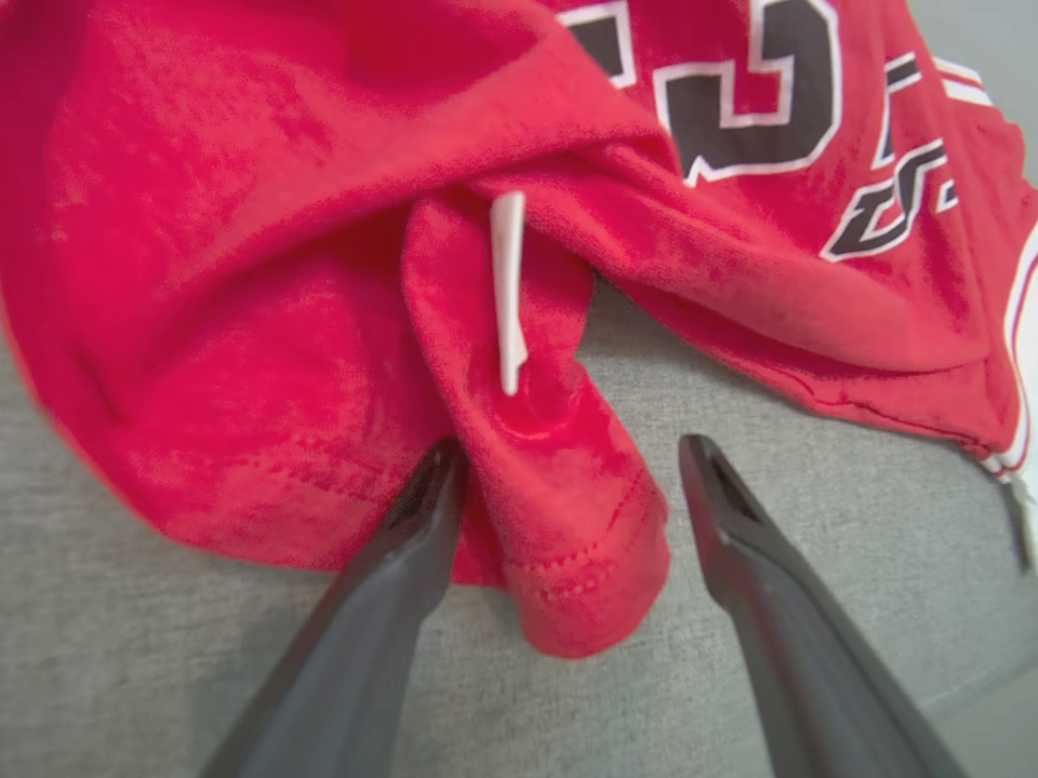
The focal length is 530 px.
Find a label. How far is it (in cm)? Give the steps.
Location: (508, 293)
Opposite edges: (507, 194), (510, 396)
Size in the image = sqrt((510 - 507)^2 + (396 - 194)^2) = 202 px
True size: about 3.5 cm
Distance from the camera = focal length * true size / size in the image = 530 * 3.5 / 202 = 9.2 cm
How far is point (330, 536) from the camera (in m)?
0.09
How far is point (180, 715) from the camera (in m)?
0.08
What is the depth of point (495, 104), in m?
0.08
